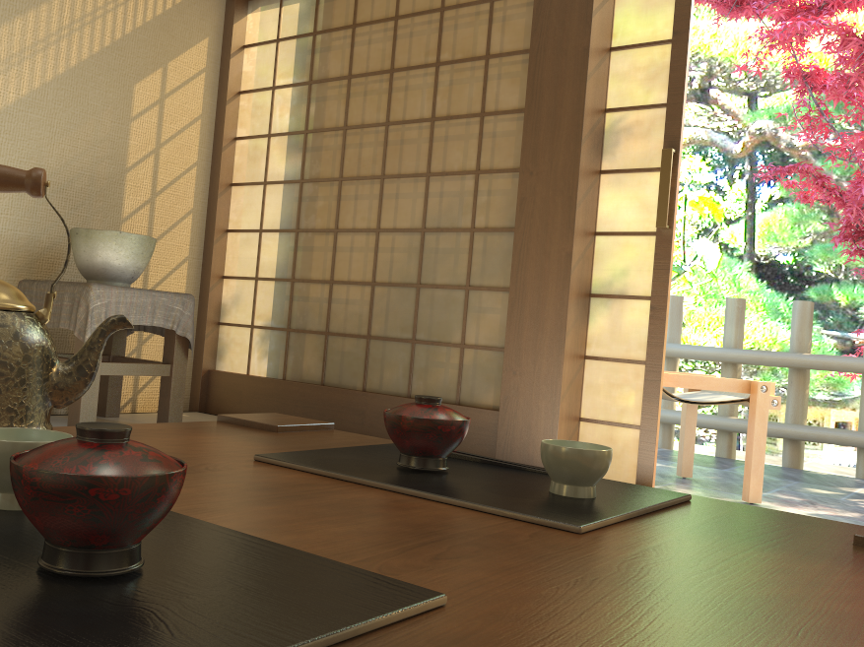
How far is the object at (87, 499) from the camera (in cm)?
51.3
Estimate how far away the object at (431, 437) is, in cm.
100.2
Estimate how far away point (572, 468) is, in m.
0.894
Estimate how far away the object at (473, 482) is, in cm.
99.3
